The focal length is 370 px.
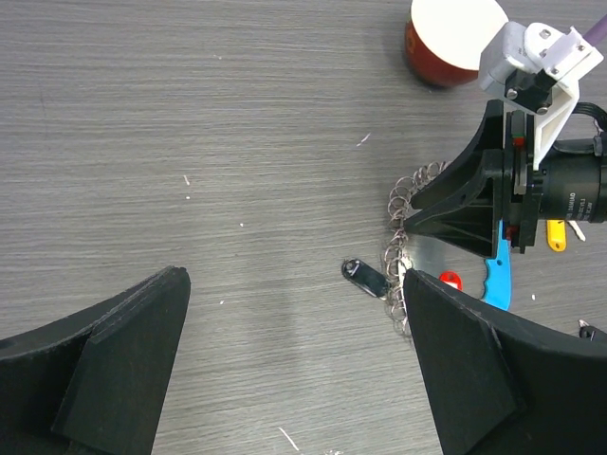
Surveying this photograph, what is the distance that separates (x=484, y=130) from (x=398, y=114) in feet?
0.52

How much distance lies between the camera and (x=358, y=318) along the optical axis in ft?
1.12

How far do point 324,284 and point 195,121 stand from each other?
20.3 centimetres

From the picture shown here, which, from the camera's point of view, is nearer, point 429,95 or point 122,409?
point 122,409

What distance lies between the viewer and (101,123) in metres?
0.35

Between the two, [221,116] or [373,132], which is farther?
[373,132]

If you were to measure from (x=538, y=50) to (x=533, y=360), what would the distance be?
0.647 ft

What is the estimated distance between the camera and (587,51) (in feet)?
0.63

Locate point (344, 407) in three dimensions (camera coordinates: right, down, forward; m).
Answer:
(0.035, 0.152, 0.317)

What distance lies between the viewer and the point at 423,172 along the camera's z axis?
15.65 inches

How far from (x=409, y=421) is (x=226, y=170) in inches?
11.10

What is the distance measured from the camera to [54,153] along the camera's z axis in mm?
333

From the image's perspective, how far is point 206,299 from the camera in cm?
32.1

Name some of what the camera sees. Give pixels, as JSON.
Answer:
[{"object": "keyring", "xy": [366, 278]}]

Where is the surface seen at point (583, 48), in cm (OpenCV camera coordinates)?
(14.5, -9.4, 19.1)

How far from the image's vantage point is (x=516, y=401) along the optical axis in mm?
72

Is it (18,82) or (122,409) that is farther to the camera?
(18,82)

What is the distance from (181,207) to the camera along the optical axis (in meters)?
0.34
